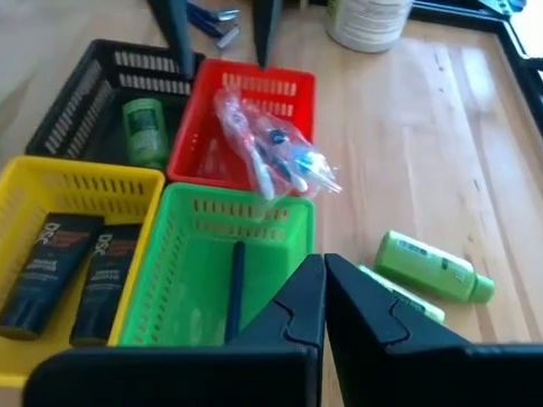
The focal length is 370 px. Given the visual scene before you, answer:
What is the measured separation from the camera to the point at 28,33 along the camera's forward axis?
453 millimetres

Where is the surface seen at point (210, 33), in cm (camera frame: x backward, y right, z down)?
(-48.0, -7.8, -22.2)

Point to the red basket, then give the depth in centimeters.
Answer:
(207, 140), 37.0 centimeters

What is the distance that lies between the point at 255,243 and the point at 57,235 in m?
0.157

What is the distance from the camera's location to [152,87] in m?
0.402

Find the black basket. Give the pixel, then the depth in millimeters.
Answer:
(83, 96), 351 millimeters

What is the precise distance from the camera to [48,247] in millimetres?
289

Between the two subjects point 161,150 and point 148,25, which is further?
point 148,25

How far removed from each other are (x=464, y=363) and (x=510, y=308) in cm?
34.1

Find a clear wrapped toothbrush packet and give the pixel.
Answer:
(268, 153)

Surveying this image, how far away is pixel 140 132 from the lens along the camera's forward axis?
34.7 cm

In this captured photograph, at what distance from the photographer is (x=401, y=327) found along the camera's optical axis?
6.2 cm

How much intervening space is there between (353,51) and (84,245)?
40.8 cm

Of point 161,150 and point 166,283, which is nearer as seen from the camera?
point 166,283

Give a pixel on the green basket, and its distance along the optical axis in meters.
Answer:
(221, 271), 0.304 meters

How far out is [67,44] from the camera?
448 millimetres

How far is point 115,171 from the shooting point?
287 millimetres

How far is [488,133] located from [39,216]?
477 millimetres

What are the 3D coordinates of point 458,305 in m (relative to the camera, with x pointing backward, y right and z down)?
(-0.305, 0.162, 0.088)

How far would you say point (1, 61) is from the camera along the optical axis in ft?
1.384

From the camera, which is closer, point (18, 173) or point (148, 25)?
point (18, 173)
